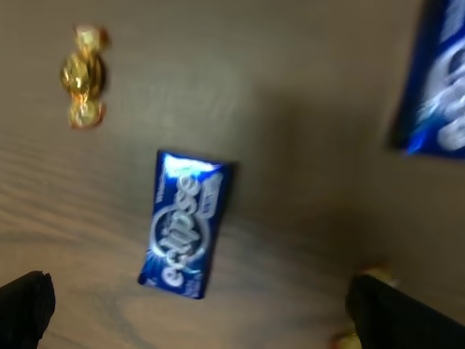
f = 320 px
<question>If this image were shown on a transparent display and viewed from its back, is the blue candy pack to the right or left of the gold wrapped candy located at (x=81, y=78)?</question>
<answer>left</answer>
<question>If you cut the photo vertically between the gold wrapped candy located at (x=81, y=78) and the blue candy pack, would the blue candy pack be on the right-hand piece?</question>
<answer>yes</answer>
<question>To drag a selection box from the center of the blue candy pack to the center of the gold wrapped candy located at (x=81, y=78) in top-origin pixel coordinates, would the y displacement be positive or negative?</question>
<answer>negative</answer>
